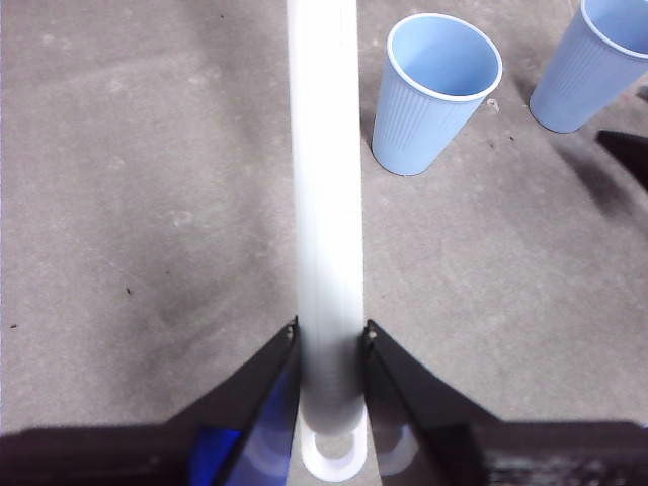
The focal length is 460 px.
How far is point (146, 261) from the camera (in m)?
0.335
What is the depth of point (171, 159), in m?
0.377
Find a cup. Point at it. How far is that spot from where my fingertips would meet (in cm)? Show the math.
Where the fingertips would meet: pixel (331, 336), depth ≈ 13.3 cm
Cup: pixel (441, 70), depth ≈ 37.5 cm
Forward = object depth − fingertip depth = 37.5 − 13.3 = 24.2 cm
Right of the fingertips ≈ 9.0 cm
Down from the fingertips ≈ -16.8 cm
Distance = √(forward² + right² + down²) = √(24.2² + 9.0² + (-16.8)²) = 30.8 cm
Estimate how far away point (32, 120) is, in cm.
37.6
